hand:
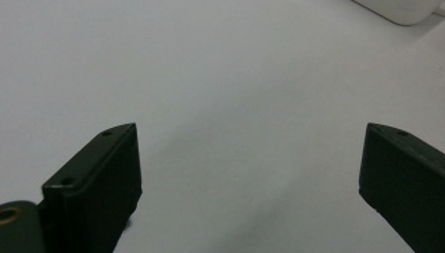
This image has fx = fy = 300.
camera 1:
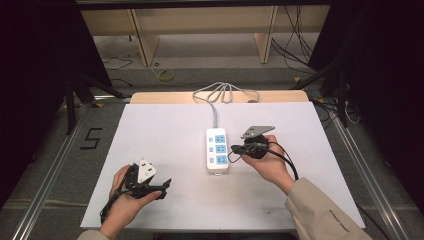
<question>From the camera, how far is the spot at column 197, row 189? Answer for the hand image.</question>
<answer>The range from the camera to the spot at column 197, row 189 is 0.163m.</answer>
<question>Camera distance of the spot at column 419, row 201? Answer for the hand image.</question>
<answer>The estimated depth of the spot at column 419, row 201 from the camera is 0.074m.</answer>
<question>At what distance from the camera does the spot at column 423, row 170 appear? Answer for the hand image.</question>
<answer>The depth at the spot at column 423, row 170 is 0.071m.</answer>
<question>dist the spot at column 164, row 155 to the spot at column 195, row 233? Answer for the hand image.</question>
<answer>The distance separating the spot at column 164, row 155 and the spot at column 195, row 233 is roughly 0.050m.</answer>
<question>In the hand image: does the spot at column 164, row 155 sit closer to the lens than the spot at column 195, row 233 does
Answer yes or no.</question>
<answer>No.</answer>
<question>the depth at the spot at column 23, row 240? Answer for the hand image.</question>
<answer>The camera sees the spot at column 23, row 240 at a depth of 0.056m.</answer>
